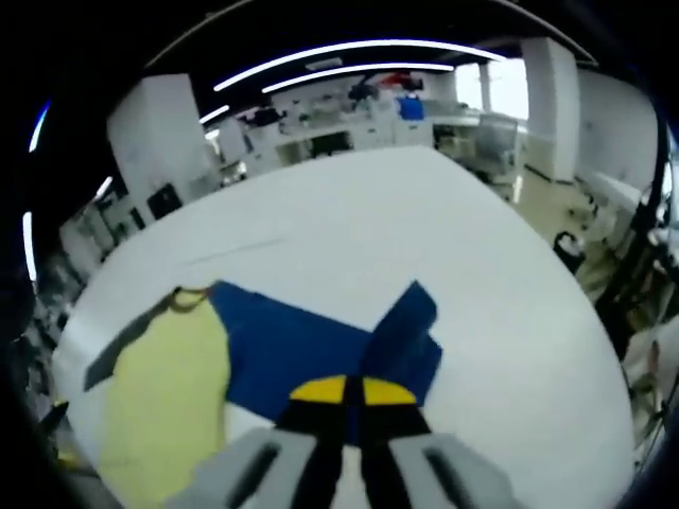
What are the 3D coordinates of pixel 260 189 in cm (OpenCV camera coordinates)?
(-31.8, -30.7, 71.6)

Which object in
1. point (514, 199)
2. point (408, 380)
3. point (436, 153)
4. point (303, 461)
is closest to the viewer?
point (303, 461)

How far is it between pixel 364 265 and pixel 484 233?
8.18 inches

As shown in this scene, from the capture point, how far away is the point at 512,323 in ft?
0.637

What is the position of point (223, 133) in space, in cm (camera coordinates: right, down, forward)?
(-130.9, -147.9, 170.5)

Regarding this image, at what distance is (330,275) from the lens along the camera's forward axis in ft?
1.020

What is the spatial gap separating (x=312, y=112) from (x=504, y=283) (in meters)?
6.026

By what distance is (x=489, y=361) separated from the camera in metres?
0.175

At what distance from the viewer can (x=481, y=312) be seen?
21.6 cm

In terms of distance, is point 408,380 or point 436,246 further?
point 436,246

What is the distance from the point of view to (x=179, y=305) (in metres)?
0.319

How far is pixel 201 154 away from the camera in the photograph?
183.3 centimetres

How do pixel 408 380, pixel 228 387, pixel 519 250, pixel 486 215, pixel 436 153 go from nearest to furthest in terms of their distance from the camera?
pixel 408 380 < pixel 228 387 < pixel 519 250 < pixel 486 215 < pixel 436 153

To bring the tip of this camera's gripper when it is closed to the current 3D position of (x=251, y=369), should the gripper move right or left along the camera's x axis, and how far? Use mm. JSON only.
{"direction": "left", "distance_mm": 118}

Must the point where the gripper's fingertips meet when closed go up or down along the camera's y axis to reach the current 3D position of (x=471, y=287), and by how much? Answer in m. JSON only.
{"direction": "up", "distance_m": 0.039}

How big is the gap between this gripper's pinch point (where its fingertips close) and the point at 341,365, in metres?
0.090

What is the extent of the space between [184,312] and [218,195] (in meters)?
0.764

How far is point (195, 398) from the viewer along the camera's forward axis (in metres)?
0.189

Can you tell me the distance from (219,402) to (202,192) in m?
2.985

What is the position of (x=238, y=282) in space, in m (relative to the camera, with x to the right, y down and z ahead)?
(-0.184, 0.013, 0.340)

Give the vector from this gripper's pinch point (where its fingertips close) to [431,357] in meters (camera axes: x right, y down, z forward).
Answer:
(0.062, 0.019, 0.052)

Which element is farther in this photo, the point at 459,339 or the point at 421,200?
the point at 421,200

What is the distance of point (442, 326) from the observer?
21.7 centimetres

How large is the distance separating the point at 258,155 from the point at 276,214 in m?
1.921

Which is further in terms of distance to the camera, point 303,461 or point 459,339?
point 459,339

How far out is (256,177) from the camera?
88.9cm

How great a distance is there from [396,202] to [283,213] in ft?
0.858
